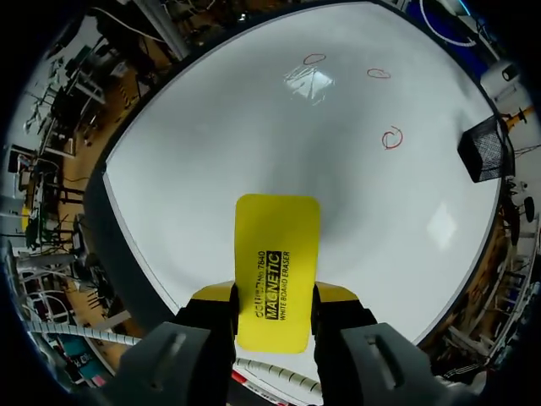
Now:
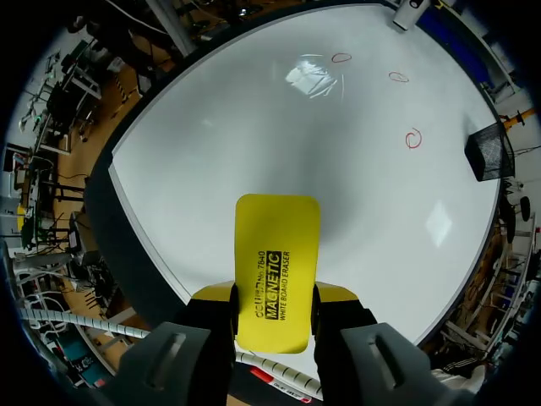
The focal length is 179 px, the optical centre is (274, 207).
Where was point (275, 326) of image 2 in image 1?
moved
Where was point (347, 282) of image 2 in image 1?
hidden
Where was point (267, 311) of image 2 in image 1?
moved
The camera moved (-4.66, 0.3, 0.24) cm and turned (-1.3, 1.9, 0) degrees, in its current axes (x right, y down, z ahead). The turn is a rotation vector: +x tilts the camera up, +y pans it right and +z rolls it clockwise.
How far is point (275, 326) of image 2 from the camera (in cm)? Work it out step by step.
Same point in image 1: it moved, so can't triangulate
Depth by eye ≈ 8.7 cm
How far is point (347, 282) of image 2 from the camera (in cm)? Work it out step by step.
Same point in image 1: hidden, so can't triangulate
Depth by eye ≈ 17.1 cm
